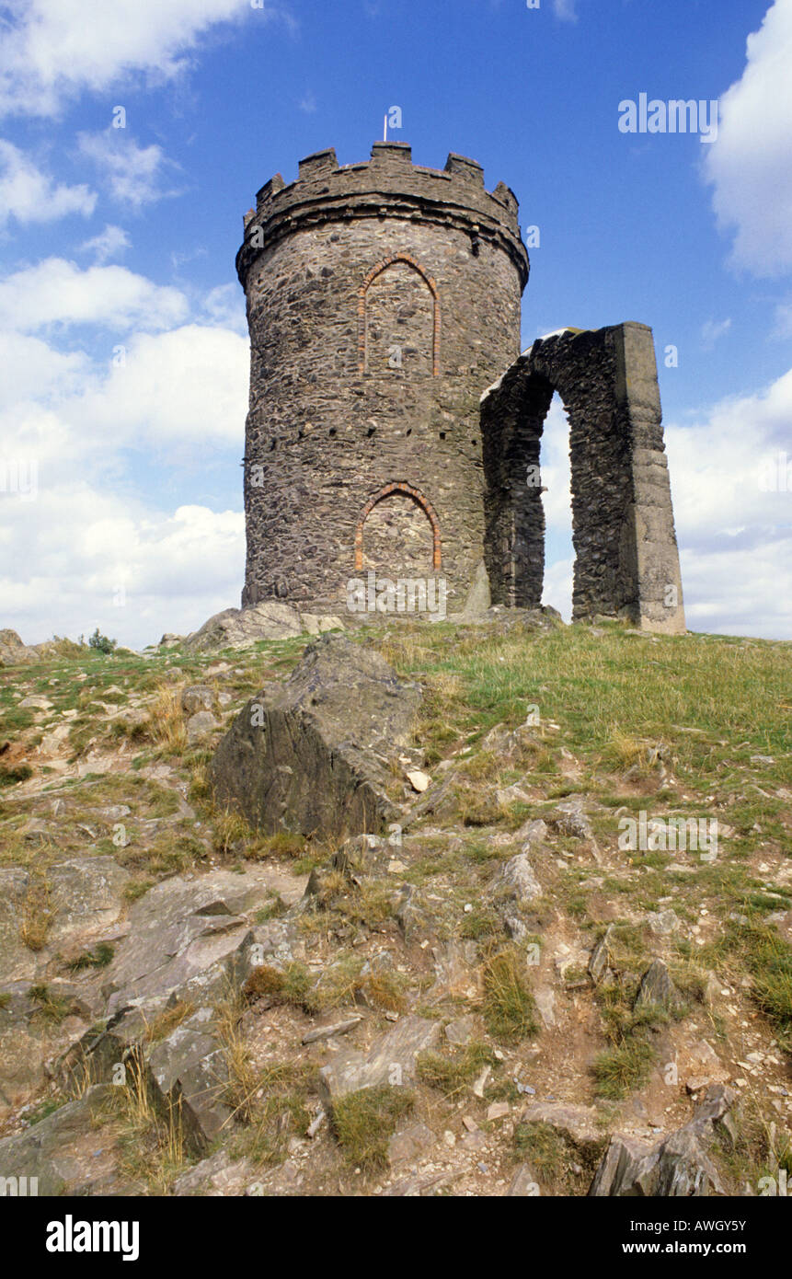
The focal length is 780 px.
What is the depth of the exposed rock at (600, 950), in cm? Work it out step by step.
Endpoints: (611, 923), (592, 982)
Real size: about 38.6 cm
Size in the image = sqrt((611 - 592)^2 + (982 - 923)^2) = 62 px
Distance from the camera = focal length * real size / size in the image = 780 * 38.6 / 62 = 485.6 cm
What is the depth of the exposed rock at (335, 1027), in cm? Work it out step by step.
Endpoints: (301, 1041), (361, 1019)
Real size: about 39.4 cm
Size in the image = sqrt((361 - 301)^2 + (1041 - 1019)^2) = 64 px
Distance from the camera = focal length * real size / size in the image = 780 * 39.4 / 64 = 480.2 cm
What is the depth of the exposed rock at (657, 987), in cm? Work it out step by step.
Endpoints: (657, 958), (657, 1008)
Real size: about 29.2 cm
Size in the image = 1008 - 958 = 50 px
Distance from the camera = focal length * real size / size in the image = 780 * 29.2 / 50 = 455.5 cm
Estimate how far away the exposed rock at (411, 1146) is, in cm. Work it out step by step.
Endpoints: (388, 1155), (434, 1134)
Real size: about 26.5 cm
Size in the image = sqrt((434 - 388)^2 + (1155 - 1134)^2) = 51 px
Distance from the camera = focal length * real size / size in the image = 780 * 26.5 / 51 = 405.3 cm
